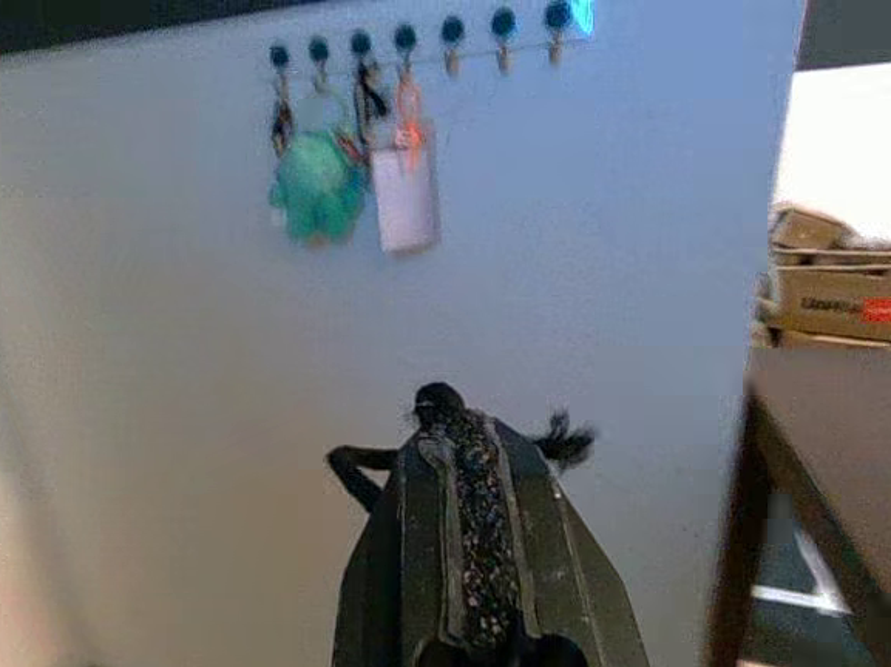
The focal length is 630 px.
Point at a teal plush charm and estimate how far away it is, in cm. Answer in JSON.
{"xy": [320, 181], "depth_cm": 51.4}
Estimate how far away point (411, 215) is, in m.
0.508
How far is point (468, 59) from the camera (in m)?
0.460
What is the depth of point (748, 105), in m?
0.414
